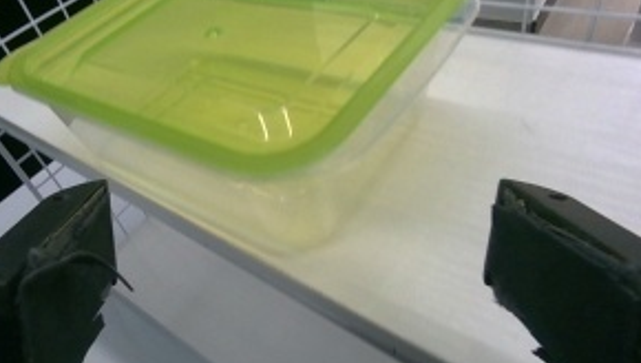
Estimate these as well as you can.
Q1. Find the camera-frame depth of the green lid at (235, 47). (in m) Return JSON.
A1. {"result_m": 0.177}

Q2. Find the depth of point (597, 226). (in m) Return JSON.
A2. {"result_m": 0.081}

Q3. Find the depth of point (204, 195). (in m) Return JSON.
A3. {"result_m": 0.174}

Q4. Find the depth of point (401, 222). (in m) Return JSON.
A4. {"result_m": 0.156}

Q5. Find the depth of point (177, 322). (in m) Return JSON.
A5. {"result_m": 0.354}

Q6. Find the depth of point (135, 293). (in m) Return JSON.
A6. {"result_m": 0.377}

